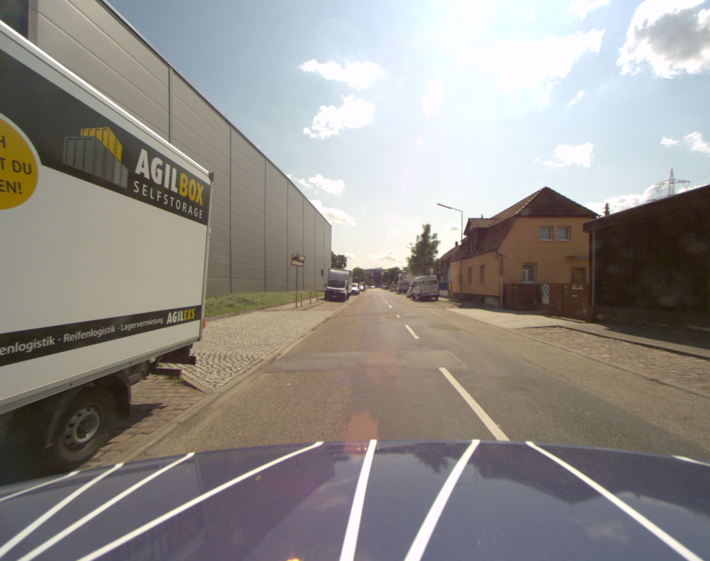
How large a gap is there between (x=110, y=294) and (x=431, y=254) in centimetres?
5550

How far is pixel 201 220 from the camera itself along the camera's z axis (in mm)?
4354

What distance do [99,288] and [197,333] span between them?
5.82ft

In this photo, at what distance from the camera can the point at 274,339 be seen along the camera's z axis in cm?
941

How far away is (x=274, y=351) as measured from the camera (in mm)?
7940

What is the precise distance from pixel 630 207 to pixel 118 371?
13758 mm

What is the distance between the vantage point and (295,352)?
7.87 metres

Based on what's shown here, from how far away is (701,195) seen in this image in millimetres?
7500

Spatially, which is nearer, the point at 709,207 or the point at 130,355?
the point at 130,355

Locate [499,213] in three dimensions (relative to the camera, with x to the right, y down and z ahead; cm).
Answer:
(1325, -606, 2687)

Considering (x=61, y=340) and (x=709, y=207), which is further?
(x=709, y=207)

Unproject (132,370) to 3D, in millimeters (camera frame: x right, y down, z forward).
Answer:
(-2259, 932, 3248)

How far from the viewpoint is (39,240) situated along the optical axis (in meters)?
2.29

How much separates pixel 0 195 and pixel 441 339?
8.19 m

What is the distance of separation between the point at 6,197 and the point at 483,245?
24.6m

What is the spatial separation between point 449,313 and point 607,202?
32.8 meters

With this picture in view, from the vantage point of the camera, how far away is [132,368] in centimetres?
326

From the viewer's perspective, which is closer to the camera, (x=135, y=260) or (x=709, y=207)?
(x=135, y=260)

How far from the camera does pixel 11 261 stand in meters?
2.13

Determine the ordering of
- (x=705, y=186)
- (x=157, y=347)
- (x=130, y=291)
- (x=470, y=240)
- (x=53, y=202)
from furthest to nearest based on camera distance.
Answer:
1. (x=470, y=240)
2. (x=705, y=186)
3. (x=157, y=347)
4. (x=130, y=291)
5. (x=53, y=202)

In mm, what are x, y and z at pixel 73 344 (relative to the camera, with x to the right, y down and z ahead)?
(-2228, 513, 2567)

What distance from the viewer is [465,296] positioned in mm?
27722

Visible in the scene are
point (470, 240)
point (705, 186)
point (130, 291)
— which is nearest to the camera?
point (130, 291)
